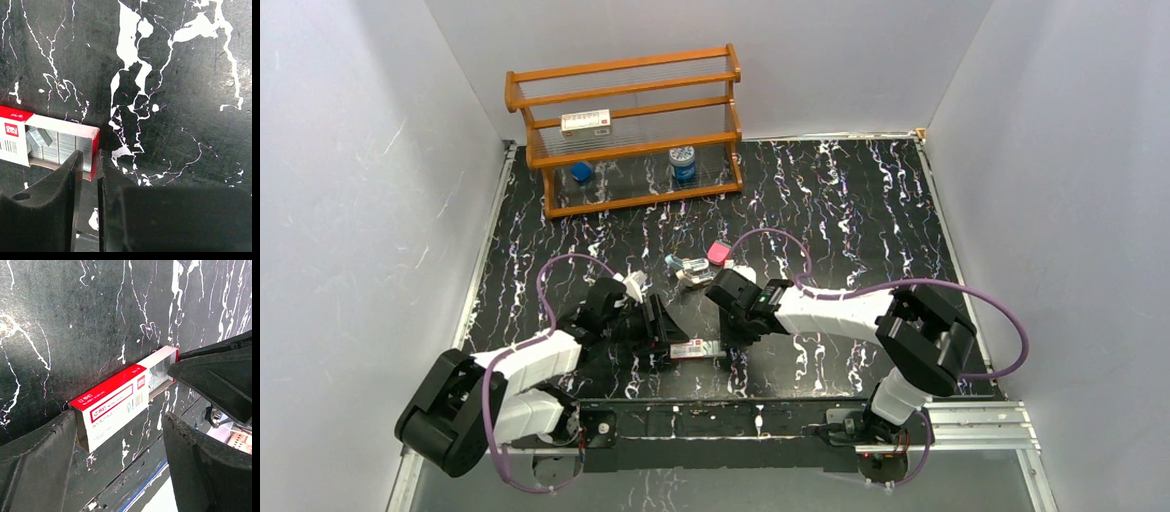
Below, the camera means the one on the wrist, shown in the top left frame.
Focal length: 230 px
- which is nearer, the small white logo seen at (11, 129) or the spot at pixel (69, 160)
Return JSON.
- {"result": "spot at pixel (69, 160)"}
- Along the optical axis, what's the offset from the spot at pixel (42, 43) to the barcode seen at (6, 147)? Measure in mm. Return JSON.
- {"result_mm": 26}
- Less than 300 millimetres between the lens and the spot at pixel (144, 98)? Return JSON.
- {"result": true}
